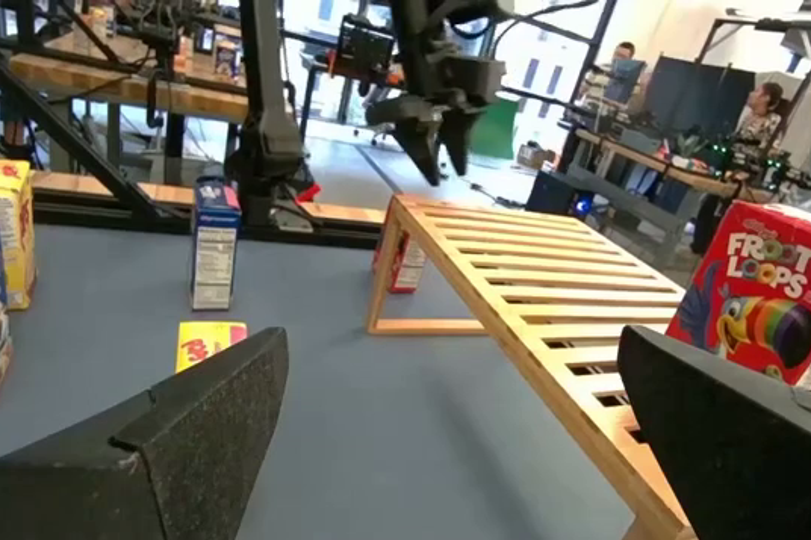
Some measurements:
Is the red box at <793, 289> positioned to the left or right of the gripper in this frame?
Going by the photo, right.
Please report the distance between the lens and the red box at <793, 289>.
Its depth is about 246 mm.
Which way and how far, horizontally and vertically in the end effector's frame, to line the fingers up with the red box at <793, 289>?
Go 178 mm right and 41 mm down.
